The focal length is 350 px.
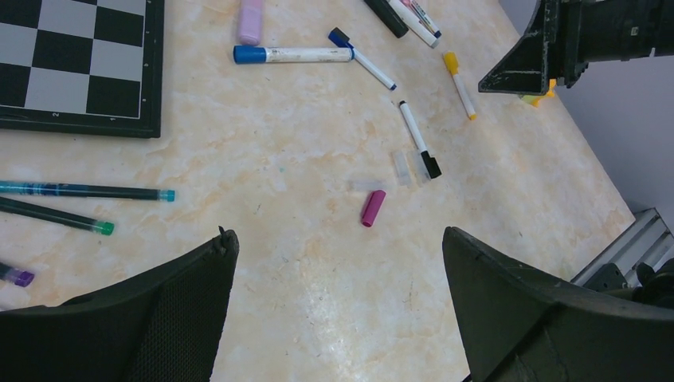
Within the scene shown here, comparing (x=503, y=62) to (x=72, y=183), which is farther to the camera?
(x=503, y=62)

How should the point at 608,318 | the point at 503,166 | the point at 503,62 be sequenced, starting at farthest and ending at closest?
the point at 503,166 → the point at 503,62 → the point at 608,318

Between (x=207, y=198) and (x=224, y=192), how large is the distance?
15mm

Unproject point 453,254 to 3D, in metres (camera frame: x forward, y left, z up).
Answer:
(0.132, -0.045, -0.025)

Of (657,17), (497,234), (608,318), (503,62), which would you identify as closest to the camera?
(608,318)

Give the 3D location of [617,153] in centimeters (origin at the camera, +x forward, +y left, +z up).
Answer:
(61.3, -51.3, 6.8)

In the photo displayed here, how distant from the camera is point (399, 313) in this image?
13.00 inches

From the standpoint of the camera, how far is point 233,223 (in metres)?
0.30

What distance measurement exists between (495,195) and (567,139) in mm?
237

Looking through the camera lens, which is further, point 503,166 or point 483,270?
point 503,166

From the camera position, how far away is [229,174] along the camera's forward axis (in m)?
0.31

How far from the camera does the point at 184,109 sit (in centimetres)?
31.7

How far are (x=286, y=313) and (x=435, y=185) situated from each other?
0.23m

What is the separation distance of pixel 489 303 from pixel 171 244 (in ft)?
0.81

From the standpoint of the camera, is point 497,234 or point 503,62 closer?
point 503,62

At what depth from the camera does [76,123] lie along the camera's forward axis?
25.6cm

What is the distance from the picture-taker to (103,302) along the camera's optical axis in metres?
0.07

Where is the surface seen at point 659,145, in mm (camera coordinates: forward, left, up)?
(567, -545, 77)

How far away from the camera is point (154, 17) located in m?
0.32

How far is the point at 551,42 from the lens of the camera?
1.099 feet

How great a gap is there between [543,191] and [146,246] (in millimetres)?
503

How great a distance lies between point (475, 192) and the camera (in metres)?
0.43

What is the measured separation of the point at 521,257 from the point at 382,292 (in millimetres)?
208
